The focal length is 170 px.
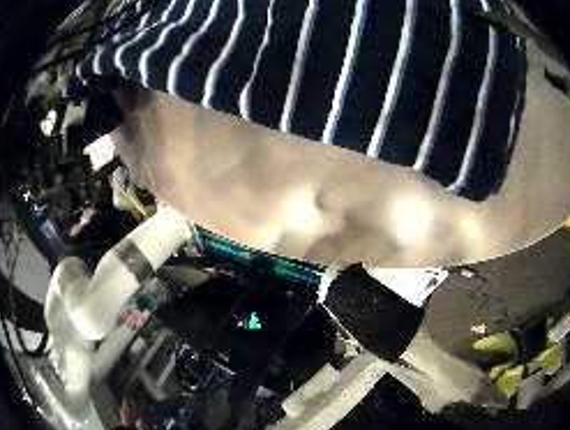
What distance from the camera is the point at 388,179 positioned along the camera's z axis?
0.366 ft

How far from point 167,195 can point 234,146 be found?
168mm

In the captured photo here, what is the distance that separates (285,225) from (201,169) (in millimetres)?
112

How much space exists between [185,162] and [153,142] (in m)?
0.073

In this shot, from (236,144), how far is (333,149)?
0.085 m

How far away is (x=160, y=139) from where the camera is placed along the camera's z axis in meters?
0.189

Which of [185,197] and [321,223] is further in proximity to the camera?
[185,197]

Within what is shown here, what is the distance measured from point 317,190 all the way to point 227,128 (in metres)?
0.097

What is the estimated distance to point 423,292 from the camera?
20.2cm

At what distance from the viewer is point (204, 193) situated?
0.204 meters

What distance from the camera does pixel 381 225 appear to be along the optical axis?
0.430 ft

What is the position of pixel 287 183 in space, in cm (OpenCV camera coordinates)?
(0.2, -2.7, 15.0)

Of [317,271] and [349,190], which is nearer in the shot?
[349,190]

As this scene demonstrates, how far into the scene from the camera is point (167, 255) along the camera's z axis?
0.325 meters

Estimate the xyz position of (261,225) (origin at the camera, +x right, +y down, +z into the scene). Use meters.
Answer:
(-0.025, 0.011, 0.190)

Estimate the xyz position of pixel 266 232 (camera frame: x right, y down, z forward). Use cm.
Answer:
(-2.1, 1.9, 19.3)

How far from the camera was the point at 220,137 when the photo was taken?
153 millimetres

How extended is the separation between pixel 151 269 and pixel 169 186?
0.187 meters

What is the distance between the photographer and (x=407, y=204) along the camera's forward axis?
0.113 metres

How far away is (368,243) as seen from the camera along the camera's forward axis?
14.5 cm

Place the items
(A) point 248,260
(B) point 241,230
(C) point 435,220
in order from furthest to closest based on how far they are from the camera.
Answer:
(A) point 248,260, (B) point 241,230, (C) point 435,220

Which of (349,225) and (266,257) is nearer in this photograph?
(349,225)

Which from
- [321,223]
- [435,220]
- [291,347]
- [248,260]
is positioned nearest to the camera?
[435,220]
